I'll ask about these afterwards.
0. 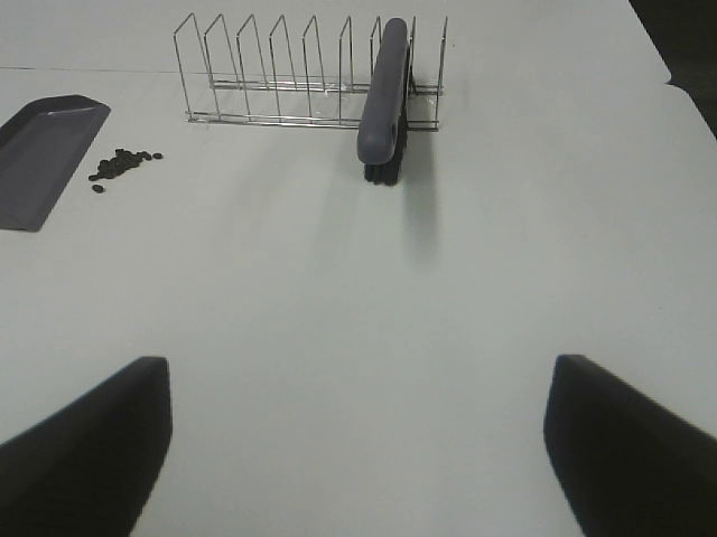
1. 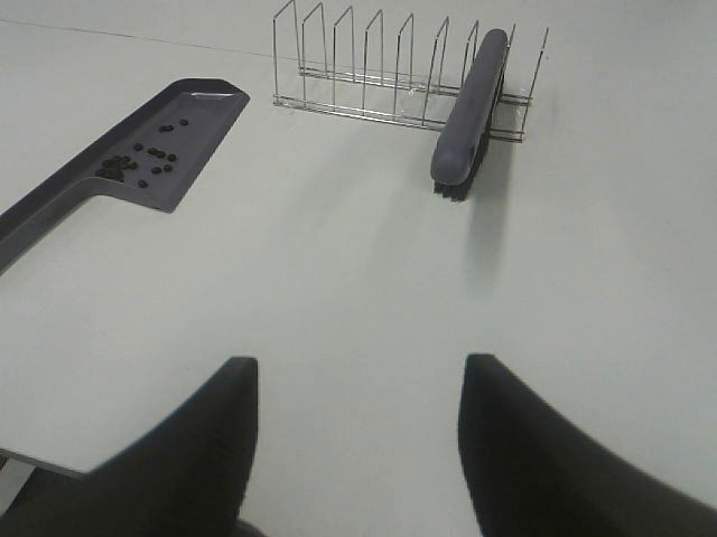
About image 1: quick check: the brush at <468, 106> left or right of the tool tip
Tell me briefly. The brush at <468, 106>? right.
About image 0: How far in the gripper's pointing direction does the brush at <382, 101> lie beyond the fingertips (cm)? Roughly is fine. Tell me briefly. That'd be 37 cm.
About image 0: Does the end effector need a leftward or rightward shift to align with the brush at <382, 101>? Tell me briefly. Pretty sure it's right.
